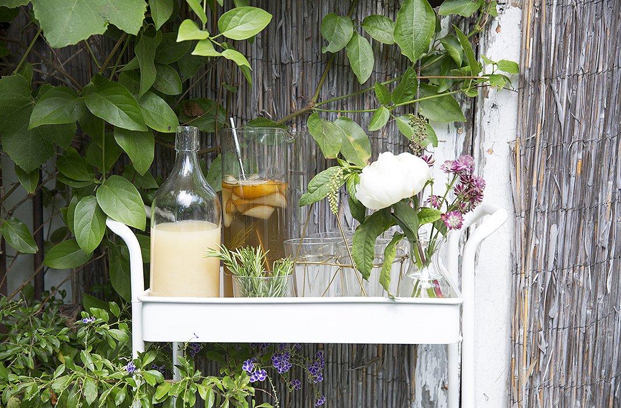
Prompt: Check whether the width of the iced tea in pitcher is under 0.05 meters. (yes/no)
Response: No.

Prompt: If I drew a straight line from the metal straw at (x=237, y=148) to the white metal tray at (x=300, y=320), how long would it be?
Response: 0.32 meters.

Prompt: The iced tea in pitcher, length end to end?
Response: 0.30 meters.

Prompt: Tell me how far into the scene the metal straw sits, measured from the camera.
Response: 1.30 meters.

